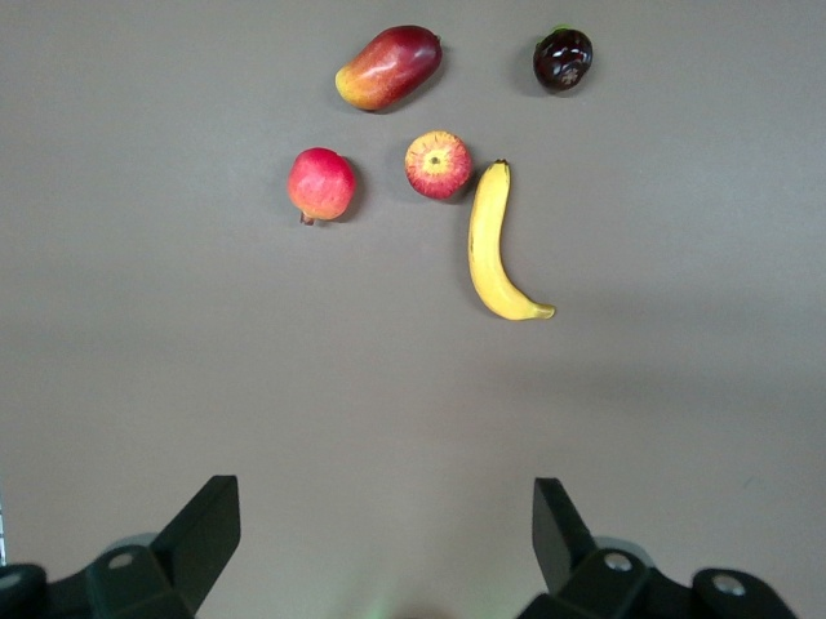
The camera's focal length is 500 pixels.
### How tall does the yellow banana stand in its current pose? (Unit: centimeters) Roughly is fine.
4 centimeters

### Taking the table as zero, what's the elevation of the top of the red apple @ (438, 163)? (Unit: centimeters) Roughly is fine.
6 centimeters

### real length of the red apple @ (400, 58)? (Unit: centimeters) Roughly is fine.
11 centimeters

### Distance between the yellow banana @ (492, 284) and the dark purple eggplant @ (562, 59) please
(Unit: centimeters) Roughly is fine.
24 centimeters

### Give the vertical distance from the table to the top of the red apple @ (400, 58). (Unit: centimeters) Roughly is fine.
5 centimeters

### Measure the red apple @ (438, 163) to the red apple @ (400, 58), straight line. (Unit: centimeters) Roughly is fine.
12 centimeters

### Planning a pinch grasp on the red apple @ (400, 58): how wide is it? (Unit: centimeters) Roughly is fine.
7 centimeters

